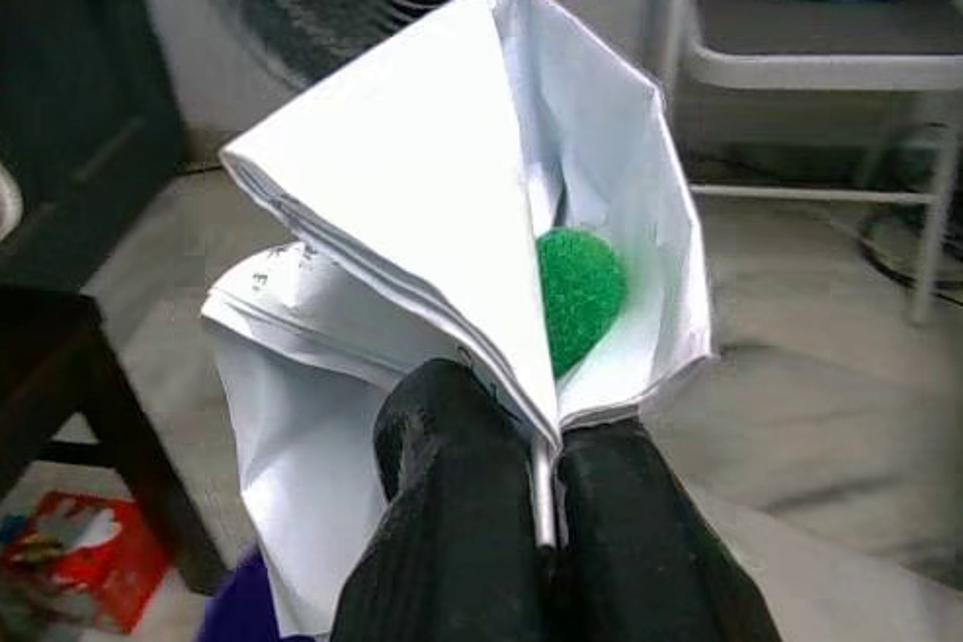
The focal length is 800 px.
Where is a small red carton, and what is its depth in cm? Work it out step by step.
Location: (88, 564)
Edges: (27, 524), (152, 593)
Size in the image = sqrt((152 - 27)**2 + (593 - 524)**2) = 143 px
True size ~ 16.1 cm
Depth = focal length * true size / size in the image = 800 * 16.1 / 143 = 90.1 cm
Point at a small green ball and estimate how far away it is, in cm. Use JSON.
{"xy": [579, 268], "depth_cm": 10.1}
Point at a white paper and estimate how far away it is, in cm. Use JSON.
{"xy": [418, 170], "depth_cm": 9.5}
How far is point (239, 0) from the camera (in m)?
0.59
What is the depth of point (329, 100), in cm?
10.1
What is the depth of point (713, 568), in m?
0.07
